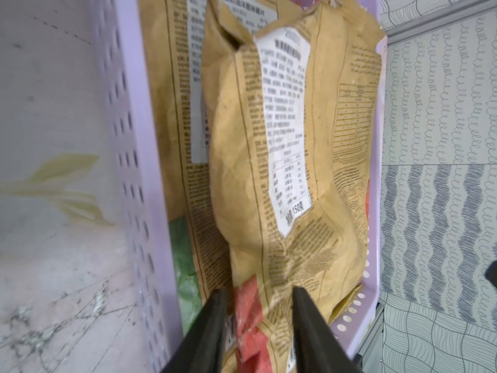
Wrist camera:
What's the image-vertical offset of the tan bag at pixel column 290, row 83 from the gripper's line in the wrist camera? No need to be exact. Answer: 8 cm up.
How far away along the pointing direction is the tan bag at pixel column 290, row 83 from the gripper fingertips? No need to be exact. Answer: 5 cm.
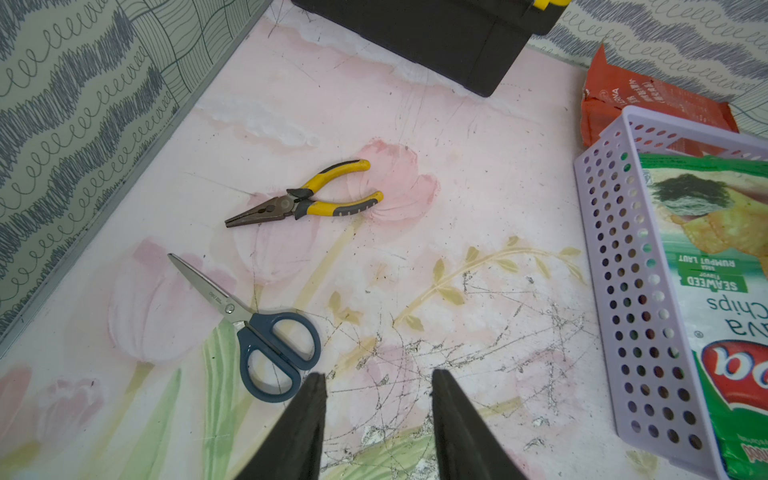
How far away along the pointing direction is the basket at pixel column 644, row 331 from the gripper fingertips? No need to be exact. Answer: 12 cm.
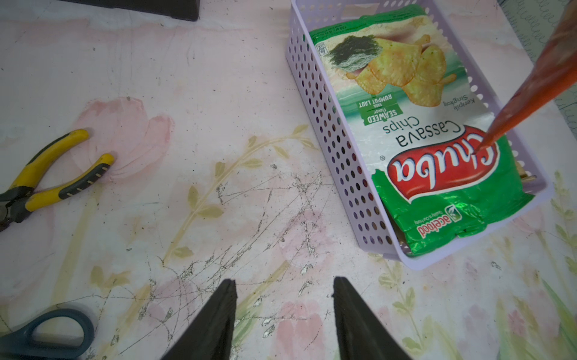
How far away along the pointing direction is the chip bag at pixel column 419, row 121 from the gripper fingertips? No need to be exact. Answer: 18 cm.
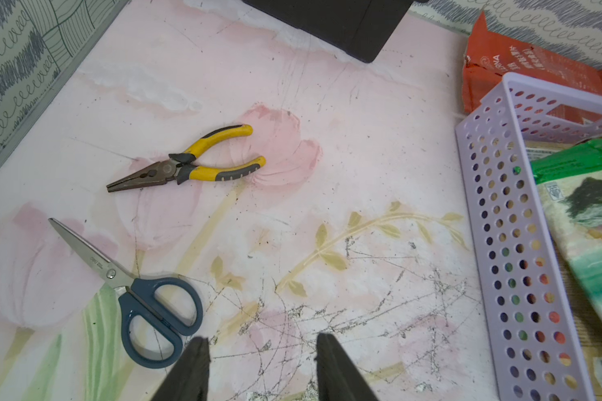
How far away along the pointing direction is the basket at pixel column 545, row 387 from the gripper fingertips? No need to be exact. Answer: 7 cm.
